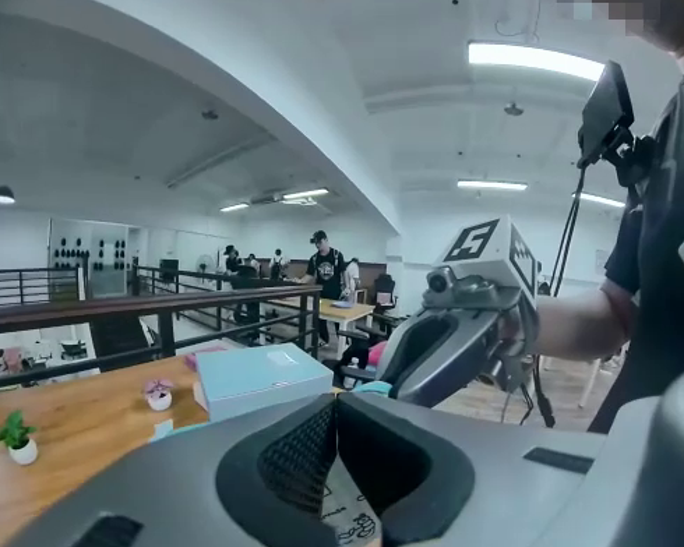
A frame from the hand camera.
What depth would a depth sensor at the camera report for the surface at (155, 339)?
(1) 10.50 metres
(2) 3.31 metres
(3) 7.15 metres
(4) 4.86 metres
2

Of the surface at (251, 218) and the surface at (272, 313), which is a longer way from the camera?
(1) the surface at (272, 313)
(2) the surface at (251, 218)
2

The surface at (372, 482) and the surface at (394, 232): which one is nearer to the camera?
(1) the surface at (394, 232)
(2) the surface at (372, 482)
2

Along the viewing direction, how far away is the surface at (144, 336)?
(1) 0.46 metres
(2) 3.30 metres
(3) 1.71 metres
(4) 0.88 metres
2

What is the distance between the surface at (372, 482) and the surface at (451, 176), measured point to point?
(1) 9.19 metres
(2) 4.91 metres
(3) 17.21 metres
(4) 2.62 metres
2

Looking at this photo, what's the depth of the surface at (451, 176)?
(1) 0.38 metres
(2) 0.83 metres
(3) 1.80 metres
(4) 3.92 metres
4

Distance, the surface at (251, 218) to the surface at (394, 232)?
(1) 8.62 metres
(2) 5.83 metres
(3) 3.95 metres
3

